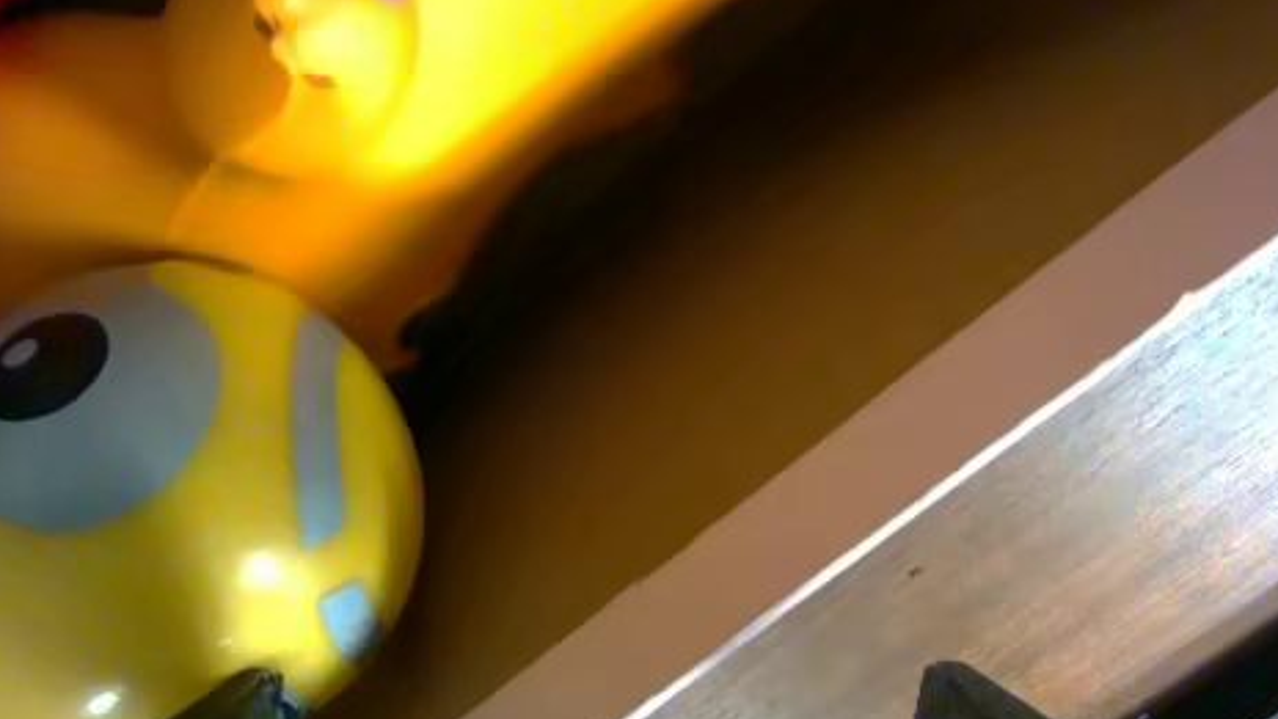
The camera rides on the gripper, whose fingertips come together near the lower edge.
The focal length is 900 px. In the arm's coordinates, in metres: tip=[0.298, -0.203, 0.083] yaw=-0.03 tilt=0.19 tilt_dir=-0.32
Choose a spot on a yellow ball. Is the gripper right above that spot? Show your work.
Yellow ball: at (139, 499)
Where the gripper would land: (518, 341)
Gap right in the picture ≈ -0.043 m
Gap up in the picture ≈ 0.025 m (measured parallel to the ground, though from here the point appears below the landing spot)
Picture right, in the arm's axes = (cos(yaw), sin(yaw)) = (cos(-0.03), sin(-0.03)) = (1.000, -0.030)
Picture up, in the arm's axes = (-sin(yaw), cos(yaw)) = (0.030, 1.000)
Move = gap right · picture right + gap up · picture up = -0.043 · (1.000, -0.030) + 0.025 · (0.030, 1.000) = (-0.042, 0.026) m
Target = tip + move = (0.298, -0.203) + (-0.042, 0.026) = (0.256, -0.177) m
Distance to move = √((-0.042)² + 0.026²) = 0.049 m
Lined up (within 0.02 m)? 0.049 ≥ 0.02, so no
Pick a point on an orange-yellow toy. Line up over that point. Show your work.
Orange-yellow toy: at (296, 130)
Where the gripper would land: (518, 341)
Gap right in the picture ≈ -0.026 m
Gap up in the picture ≈ 0.055 m
Picture right, in the arm's axes = (cos(yaw), sin(yaw)) = (cos(-0.03), sin(-0.03)) = (1.000, -0.030)
Picture up, in the arm's axes = (-sin(yaw), cos(yaw)) = (0.030, 1.000)
Move = gap right · picture right + gap up · picture up = -0.026 · (1.000, -0.030) + 0.055 · (0.030, 1.000) = (-0.024, 0.056) m
Target = tip + move = (0.298, -0.203) + (-0.024, 0.056) = (0.274, -0.147) m
Distance to move = √((-0.024)² + 0.056²) = 0.061 m
Lined up before the move (within 0.02 m)? 0.061 ≥ 0.02, so no
